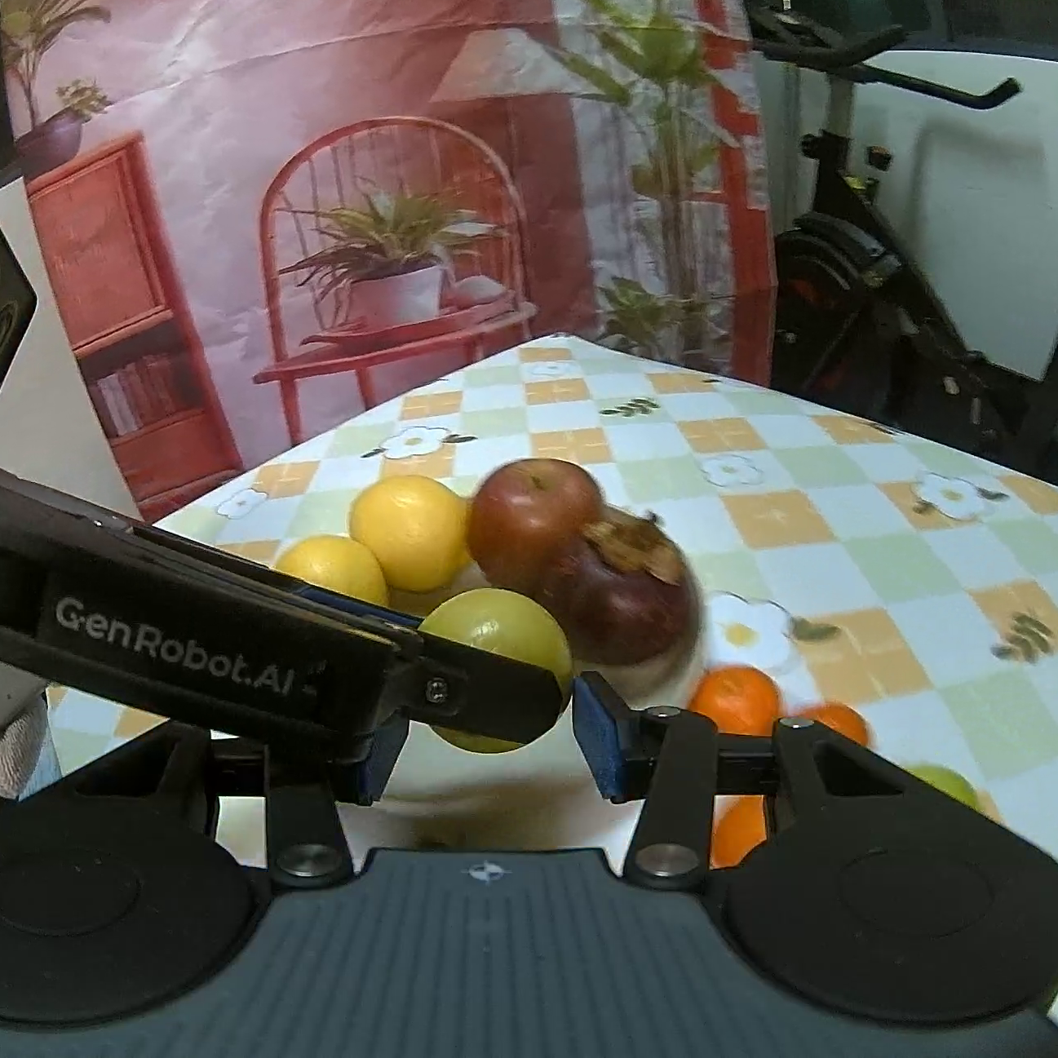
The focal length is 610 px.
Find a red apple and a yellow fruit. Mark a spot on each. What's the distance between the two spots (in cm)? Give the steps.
Red apple: pixel (533, 503), depth ≈ 26.5 cm
Yellow fruit: pixel (407, 518), depth ≈ 28.1 cm
Offset in the image plane ≈ 5.8 cm
Depth offset = 28.1 − 26.5 = 1.6 cm
Distance = √(offset in the image plane² + depth offset²) = √(5.8² + 1.6²) = 6.0 cm
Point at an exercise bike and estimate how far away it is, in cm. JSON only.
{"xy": [869, 342], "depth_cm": 93.4}
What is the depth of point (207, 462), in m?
0.904
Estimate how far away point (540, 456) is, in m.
0.417
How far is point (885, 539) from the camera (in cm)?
28.5
